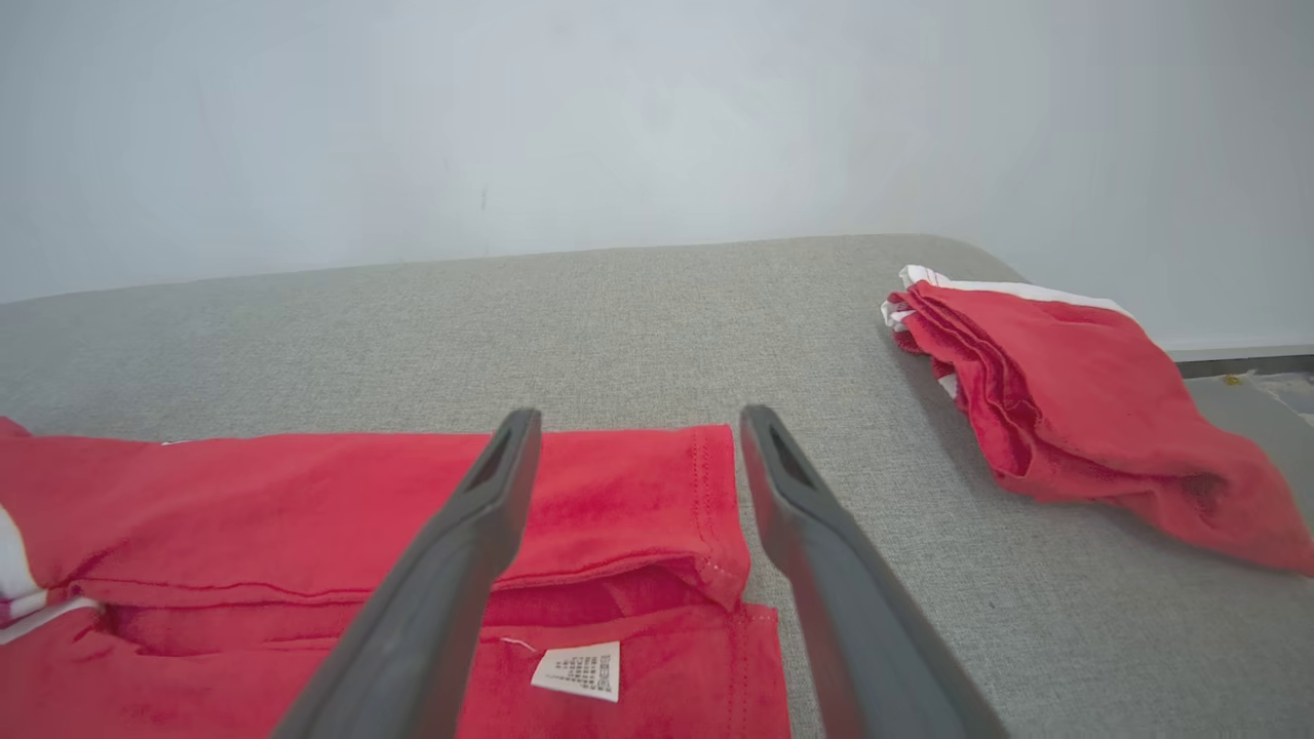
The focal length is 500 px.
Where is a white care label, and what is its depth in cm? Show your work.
Location: (577, 670)
Opposite edges: (535, 671), (619, 671)
Apparent size = 619 - 535 = 84 px
True size ≈ 2.8 cm
Distance = focal length · true size / apparent size = 500 · 2.8 / 84 = 16.7 cm
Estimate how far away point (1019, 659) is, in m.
0.178
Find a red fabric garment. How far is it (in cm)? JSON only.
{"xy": [1060, 381], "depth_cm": 21.0}
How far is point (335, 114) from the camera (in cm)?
49.8
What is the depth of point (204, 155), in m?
0.514
